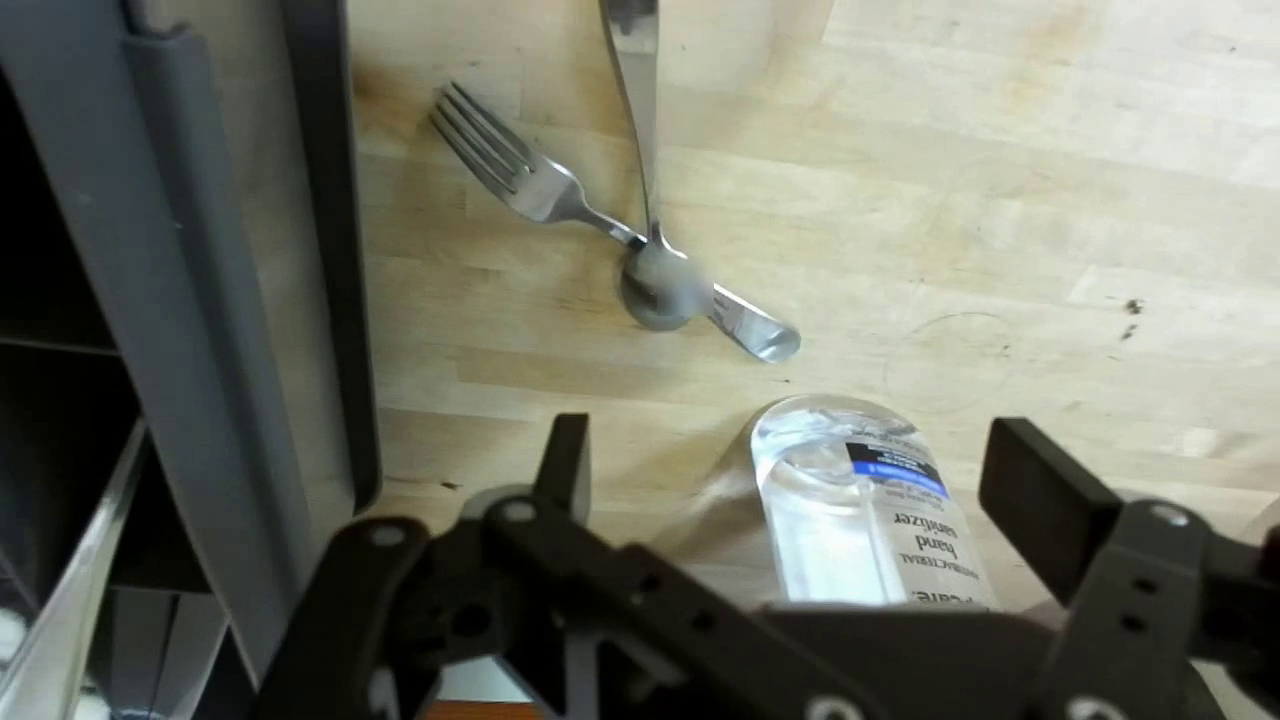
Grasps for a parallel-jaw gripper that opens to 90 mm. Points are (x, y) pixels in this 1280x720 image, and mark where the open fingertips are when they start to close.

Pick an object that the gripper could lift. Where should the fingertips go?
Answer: [[504, 217], [572, 126]]

